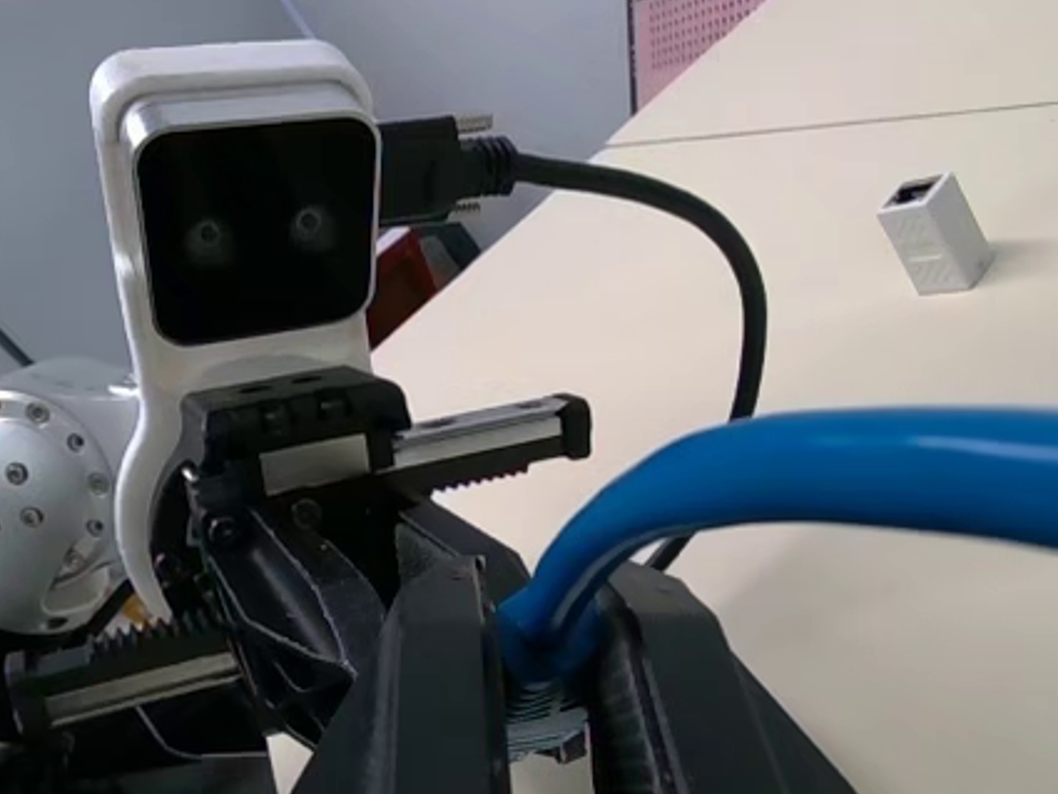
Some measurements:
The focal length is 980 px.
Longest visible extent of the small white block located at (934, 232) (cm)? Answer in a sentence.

The span of the small white block located at (934, 232) along its longest direction is 3.8 cm.

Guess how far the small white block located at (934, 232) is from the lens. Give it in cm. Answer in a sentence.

Looking through the camera, the small white block located at (934, 232) is about 29.9 cm away.

